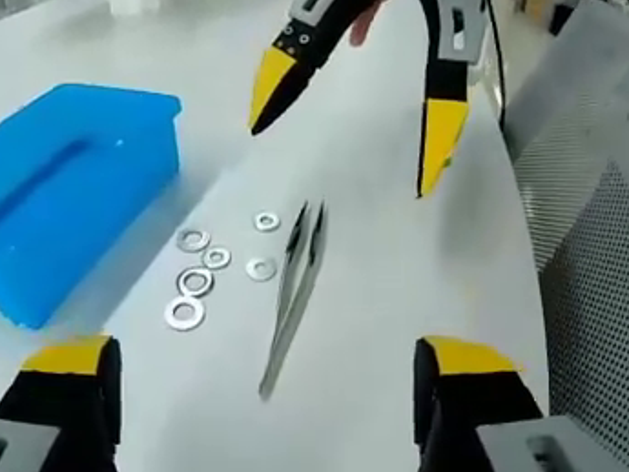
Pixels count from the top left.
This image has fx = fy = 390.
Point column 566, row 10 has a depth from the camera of 3564 mm.
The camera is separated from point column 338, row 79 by 383 mm.
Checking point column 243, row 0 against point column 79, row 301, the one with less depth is point column 79, row 301.
